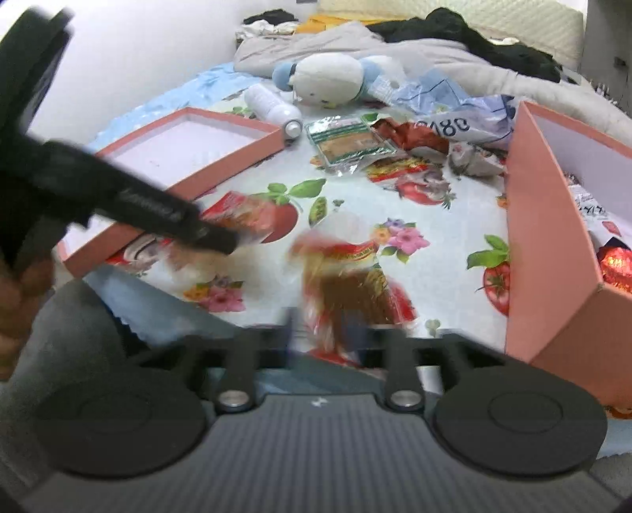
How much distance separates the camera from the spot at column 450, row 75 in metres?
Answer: Maybe 0.561 meters.
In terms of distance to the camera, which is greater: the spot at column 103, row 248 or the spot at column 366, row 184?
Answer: The spot at column 366, row 184 is deeper.
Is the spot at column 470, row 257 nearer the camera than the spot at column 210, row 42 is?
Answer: Yes.
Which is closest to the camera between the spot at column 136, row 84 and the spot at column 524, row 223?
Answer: The spot at column 524, row 223 is closest.
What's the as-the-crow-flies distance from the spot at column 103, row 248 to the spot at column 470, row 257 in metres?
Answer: The distance is about 0.387 meters.
